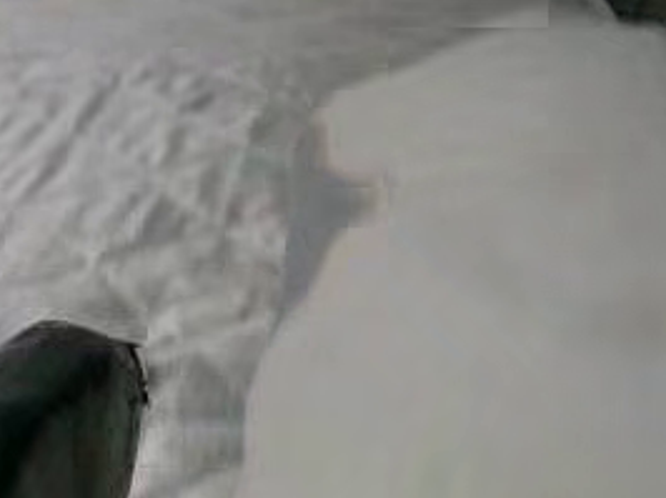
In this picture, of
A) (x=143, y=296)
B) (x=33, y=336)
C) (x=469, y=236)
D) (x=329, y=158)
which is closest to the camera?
(x=33, y=336)

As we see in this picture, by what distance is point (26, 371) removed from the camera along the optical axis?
84 mm

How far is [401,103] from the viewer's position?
50.9 cm

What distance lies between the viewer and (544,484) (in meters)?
0.247

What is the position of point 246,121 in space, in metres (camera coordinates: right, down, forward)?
(-0.069, -0.103, 0.838)

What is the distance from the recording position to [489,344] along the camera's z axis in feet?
0.975

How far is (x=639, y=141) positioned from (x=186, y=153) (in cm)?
46.5

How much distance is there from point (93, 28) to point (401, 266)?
755mm

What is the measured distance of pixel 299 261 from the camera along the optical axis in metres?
0.434

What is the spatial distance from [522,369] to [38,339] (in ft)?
0.686

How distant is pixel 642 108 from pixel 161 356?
0.286 metres

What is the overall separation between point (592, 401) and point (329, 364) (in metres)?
0.099

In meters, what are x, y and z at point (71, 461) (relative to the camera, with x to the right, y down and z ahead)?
(-0.021, 0.017, 0.083)

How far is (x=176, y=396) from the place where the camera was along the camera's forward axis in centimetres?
52.2

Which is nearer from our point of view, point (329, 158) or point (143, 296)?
point (329, 158)

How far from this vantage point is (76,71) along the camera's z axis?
3.034 ft

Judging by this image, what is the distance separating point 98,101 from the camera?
0.862m

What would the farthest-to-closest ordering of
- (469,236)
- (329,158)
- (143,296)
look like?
(143,296)
(329,158)
(469,236)

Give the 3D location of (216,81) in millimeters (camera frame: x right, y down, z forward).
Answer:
(-102, -147, 914)

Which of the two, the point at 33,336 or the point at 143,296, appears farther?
the point at 143,296

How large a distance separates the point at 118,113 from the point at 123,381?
0.770 meters

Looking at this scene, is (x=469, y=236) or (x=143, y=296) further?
(x=143, y=296)

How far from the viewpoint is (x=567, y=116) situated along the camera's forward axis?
40.7 centimetres
